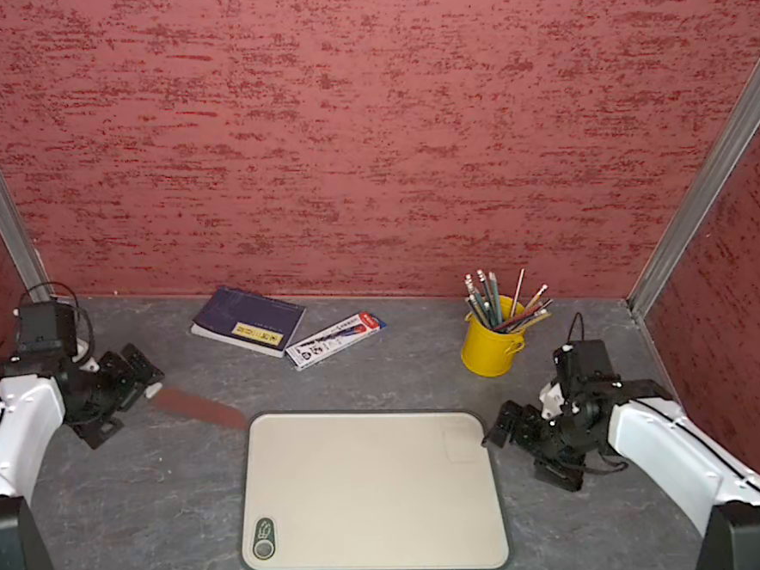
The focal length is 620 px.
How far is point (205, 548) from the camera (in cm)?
91.4
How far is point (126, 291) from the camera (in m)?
1.266
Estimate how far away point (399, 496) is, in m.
0.952
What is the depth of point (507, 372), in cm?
111.3
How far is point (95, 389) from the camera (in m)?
0.758
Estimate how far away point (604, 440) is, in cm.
66.5
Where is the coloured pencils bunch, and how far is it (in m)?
(483, 296), 1.072 m
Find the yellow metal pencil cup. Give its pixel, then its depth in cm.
(483, 346), 106.0 cm
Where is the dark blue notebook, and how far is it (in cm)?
(263, 325), 117.6 cm
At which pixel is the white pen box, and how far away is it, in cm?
(351, 331), 116.8 cm
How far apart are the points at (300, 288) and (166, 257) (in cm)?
26.9
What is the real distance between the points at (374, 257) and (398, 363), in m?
0.212
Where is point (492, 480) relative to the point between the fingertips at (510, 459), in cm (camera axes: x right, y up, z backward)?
-1.0, -4.2, -5.8
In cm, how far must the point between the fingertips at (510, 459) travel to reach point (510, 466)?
9.0
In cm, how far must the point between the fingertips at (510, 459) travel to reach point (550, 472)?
9.4
